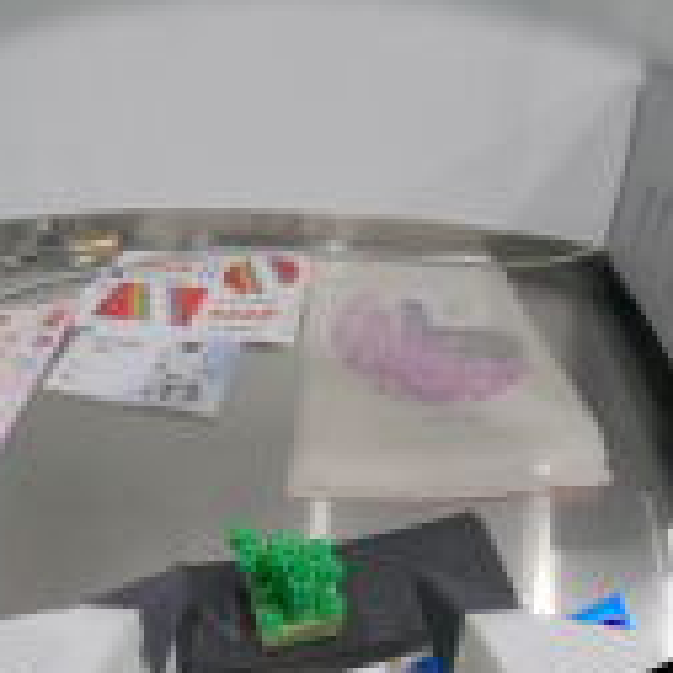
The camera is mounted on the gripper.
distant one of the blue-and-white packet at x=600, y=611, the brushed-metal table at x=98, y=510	the brushed-metal table
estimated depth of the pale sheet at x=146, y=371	335 mm
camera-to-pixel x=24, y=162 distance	468 mm
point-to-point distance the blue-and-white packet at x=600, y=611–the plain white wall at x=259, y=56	517 mm
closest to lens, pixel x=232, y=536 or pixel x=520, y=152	pixel x=232, y=536
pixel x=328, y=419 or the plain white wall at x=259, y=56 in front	pixel x=328, y=419
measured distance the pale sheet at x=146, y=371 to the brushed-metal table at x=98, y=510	126 mm
